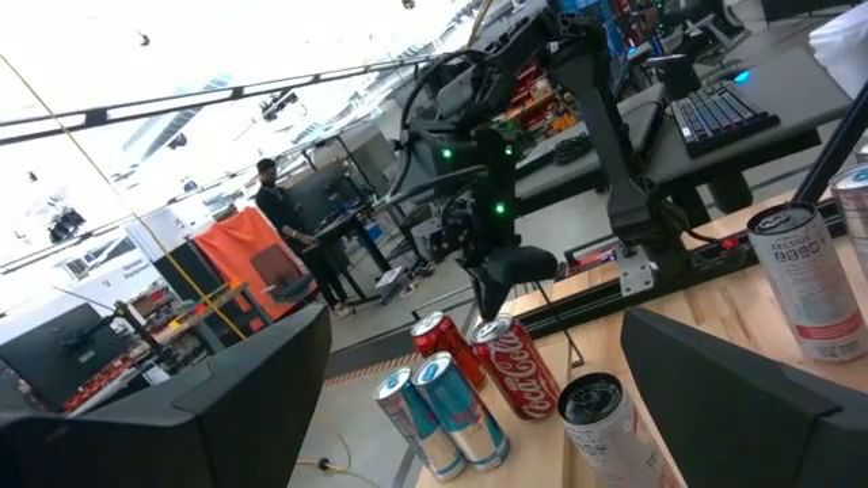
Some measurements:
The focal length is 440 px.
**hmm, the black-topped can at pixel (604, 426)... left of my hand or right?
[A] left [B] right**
B

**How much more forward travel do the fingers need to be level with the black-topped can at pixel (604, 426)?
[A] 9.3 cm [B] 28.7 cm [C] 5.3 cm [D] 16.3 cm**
D

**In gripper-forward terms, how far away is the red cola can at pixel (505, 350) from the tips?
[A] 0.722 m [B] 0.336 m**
B

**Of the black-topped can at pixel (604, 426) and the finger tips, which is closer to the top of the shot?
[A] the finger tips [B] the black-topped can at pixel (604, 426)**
A

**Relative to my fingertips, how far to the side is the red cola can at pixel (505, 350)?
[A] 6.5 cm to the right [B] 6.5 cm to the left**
A

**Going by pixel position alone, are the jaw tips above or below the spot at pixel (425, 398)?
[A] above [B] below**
A

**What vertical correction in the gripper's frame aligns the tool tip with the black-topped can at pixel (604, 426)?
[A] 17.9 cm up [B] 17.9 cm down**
B

